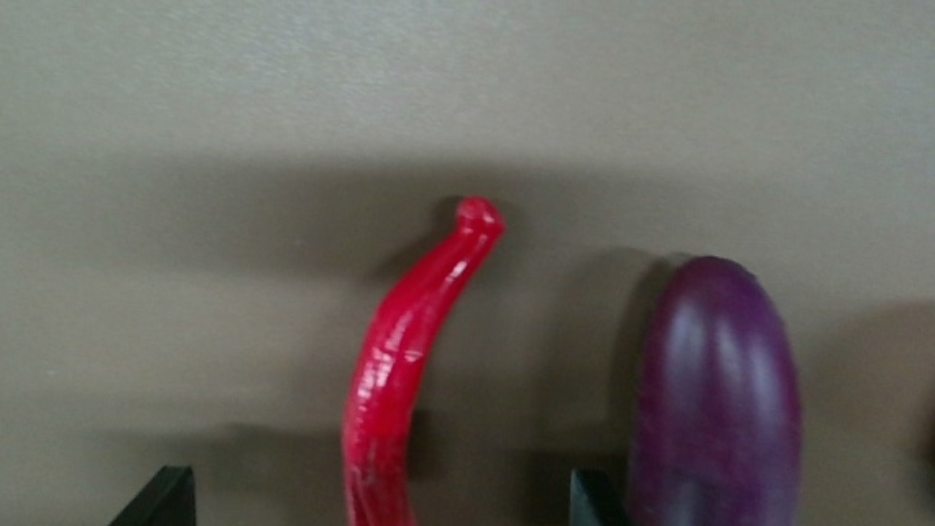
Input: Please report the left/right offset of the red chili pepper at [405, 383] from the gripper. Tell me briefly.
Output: Approximately 6 millimeters to the right.
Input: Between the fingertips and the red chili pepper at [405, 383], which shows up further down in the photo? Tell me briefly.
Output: In the photo, the fingertips appear further down.
